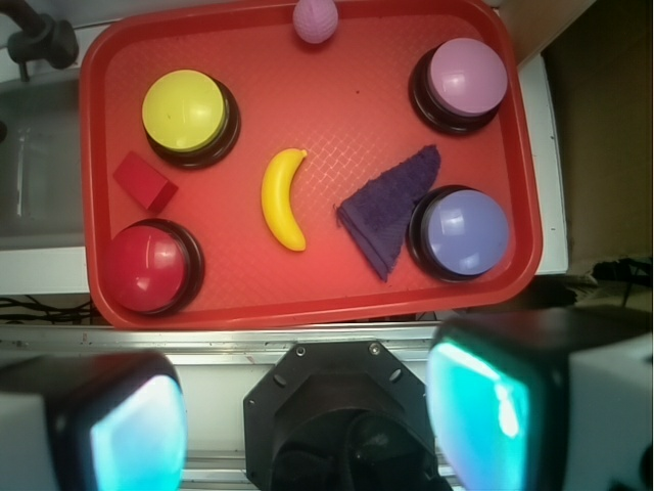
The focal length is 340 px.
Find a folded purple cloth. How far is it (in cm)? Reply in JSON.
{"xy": [388, 205], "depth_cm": 28.8}
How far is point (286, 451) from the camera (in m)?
0.201
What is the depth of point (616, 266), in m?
0.266
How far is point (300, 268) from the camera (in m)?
0.294
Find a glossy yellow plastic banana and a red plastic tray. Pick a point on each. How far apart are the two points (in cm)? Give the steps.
Glossy yellow plastic banana: pixel (283, 199), depth ≈ 27.9 cm
Red plastic tray: pixel (307, 297), depth ≈ 29.3 cm
Difference across the image ≈ 8.4 cm
Depth difference = 29.3 − 27.9 = 1.4 cm
Distance = √(difference across the image² + depth difference²) = √(8.4² + 1.4²) = 8.5 cm
